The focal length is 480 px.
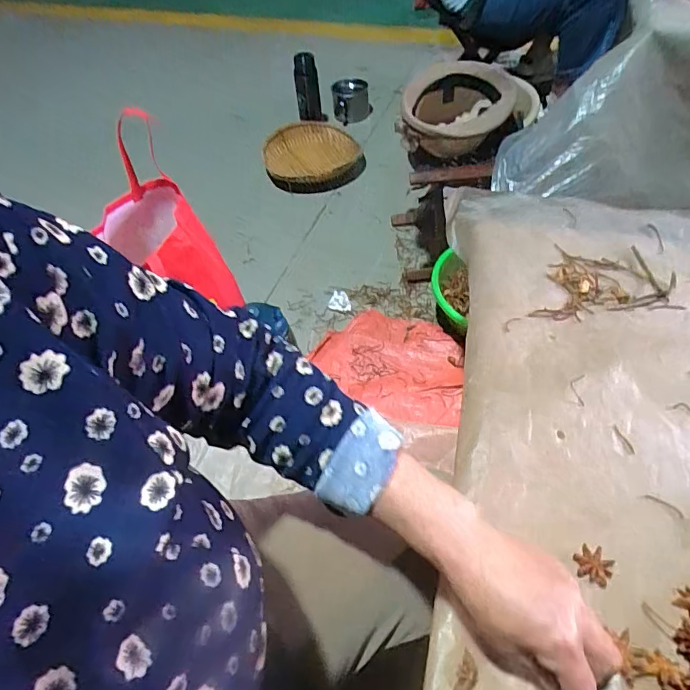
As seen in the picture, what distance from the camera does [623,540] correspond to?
40.8 centimetres

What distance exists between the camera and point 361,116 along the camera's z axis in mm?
1863

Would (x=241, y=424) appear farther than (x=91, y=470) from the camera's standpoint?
Yes

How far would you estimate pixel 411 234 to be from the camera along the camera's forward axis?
54.30 inches

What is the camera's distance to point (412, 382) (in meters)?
1.047

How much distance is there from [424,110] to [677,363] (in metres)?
0.861

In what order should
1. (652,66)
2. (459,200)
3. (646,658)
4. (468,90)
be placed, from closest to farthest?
(646,658) → (459,200) → (652,66) → (468,90)

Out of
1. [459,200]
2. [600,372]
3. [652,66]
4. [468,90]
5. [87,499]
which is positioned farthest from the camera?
[468,90]

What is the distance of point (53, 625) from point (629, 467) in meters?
0.457

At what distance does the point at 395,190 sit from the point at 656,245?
38.34 inches

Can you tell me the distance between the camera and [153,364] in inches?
11.34

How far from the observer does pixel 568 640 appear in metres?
0.289

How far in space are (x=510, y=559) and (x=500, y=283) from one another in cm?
35.8

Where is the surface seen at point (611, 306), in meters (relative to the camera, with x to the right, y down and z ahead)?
(0.320, -0.046, 0.578)

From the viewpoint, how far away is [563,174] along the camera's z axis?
964 millimetres

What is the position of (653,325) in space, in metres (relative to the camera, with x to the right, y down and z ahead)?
(0.354, -0.022, 0.554)

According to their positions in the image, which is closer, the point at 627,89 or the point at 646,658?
the point at 646,658

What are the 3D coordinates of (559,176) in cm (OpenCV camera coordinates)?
(43.0, -33.7, 96.7)

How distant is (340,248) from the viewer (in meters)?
1.417

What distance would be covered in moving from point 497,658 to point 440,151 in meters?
0.978

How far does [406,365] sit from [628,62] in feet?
2.317

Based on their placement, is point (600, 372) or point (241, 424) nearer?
point (241, 424)

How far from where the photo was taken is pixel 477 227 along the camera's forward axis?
2.219 feet
